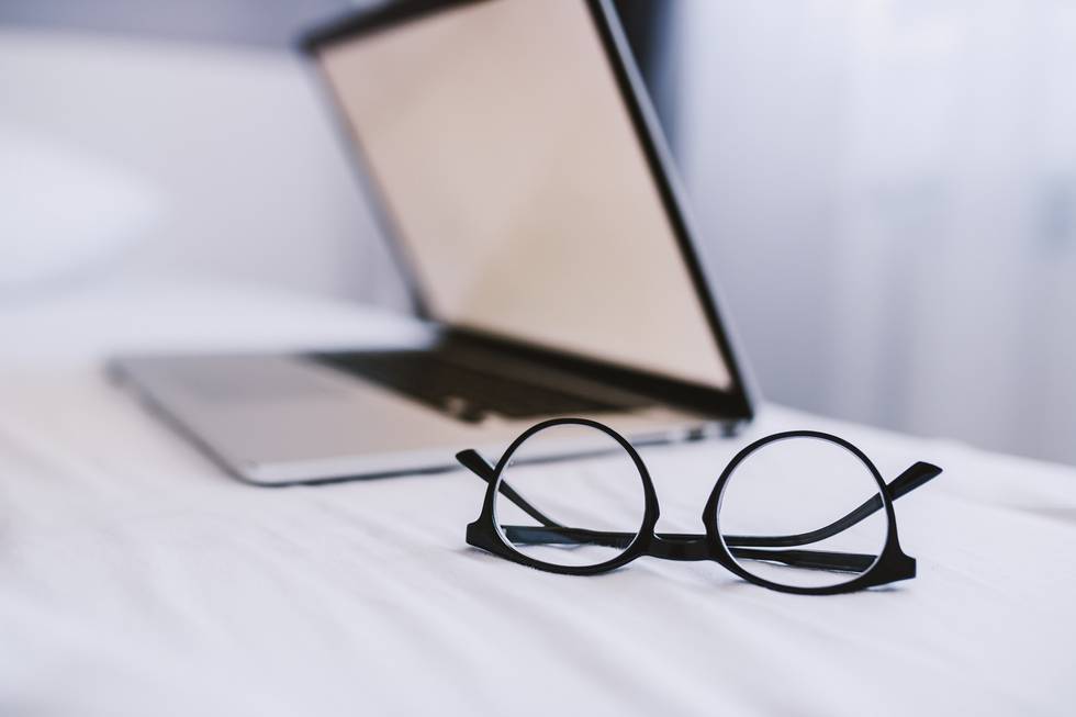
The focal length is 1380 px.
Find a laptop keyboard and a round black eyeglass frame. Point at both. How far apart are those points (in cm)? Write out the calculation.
Laptop keyboard: at (463, 387), depth ≈ 67.9 cm
Round black eyeglass frame: at (706, 540), depth ≈ 42.6 cm
Gap across the image ≈ 9.8 cm
Depth gap = 67.9 − 42.6 = 25.3 cm
Distance = √(gap across the image² + depth gap²) = √(9.8² + 25.3²) = 27.1 cm
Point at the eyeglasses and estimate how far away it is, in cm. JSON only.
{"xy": [746, 511], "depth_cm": 48.9}
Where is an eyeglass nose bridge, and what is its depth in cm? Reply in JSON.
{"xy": [680, 547], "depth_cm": 42.8}
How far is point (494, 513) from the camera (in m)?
0.440
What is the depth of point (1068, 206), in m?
0.928
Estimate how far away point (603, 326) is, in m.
0.706
